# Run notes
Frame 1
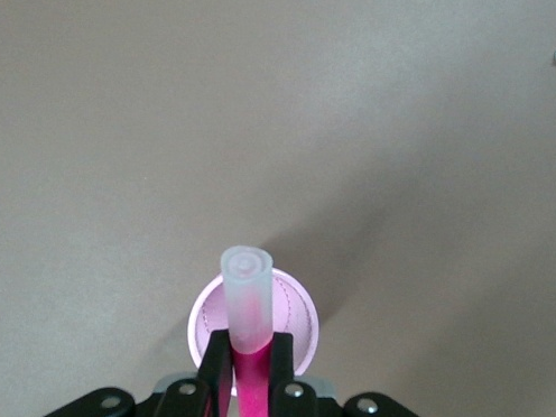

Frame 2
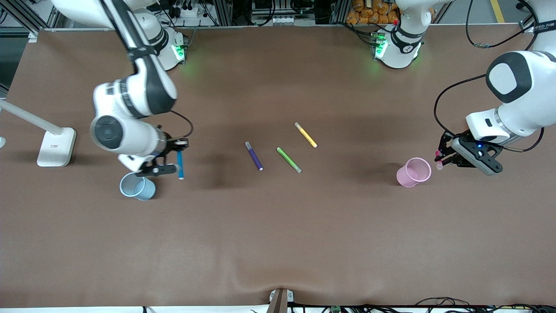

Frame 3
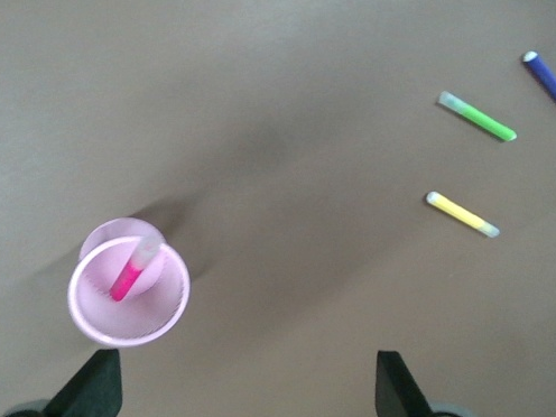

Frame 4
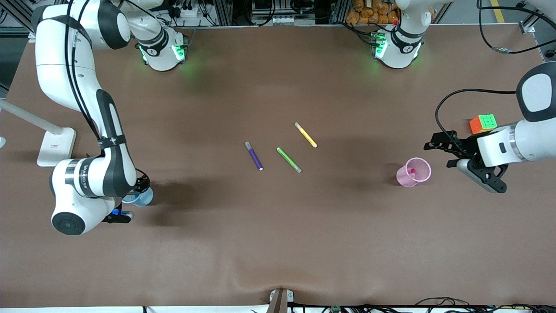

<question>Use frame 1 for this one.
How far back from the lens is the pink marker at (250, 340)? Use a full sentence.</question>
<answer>The pink marker at (250, 340) has a depth from the camera of 140mm.</answer>
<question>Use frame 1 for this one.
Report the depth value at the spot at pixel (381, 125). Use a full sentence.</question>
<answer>Relative to the camera, the spot at pixel (381, 125) sits at a depth of 423mm.</answer>
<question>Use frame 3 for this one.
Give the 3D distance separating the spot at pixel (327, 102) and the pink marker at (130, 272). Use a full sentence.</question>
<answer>Between the spot at pixel (327, 102) and the pink marker at (130, 272), the distance is 275mm.</answer>
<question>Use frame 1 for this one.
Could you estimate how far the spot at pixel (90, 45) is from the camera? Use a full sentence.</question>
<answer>The spot at pixel (90, 45) appears at a camera distance of 396mm.</answer>
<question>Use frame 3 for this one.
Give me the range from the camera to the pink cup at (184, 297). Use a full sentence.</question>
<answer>The distance from the camera to the pink cup at (184, 297) is 356mm.</answer>
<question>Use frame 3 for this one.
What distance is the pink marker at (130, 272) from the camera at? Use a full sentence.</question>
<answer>In camera coordinates, the pink marker at (130, 272) has a depth of 353mm.</answer>
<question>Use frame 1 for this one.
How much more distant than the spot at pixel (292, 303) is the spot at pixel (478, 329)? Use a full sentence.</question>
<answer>The distance from the camera to the spot at pixel (478, 329) minus the distance to the spot at pixel (292, 303) comes out to 59mm.</answer>
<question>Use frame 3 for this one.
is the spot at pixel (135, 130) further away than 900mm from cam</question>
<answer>No.</answer>
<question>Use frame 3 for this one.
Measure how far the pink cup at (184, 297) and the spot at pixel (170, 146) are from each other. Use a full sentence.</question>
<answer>From the pink cup at (184, 297) to the spot at pixel (170, 146) it is 155mm.</answer>
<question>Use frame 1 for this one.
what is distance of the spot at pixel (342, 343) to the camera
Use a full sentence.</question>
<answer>The distance between the lens and the spot at pixel (342, 343) is 400mm.</answer>
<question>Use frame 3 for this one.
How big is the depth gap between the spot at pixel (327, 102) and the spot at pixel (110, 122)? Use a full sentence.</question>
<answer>The spot at pixel (327, 102) is more remote from the camera than the spot at pixel (110, 122) by 78mm.</answer>
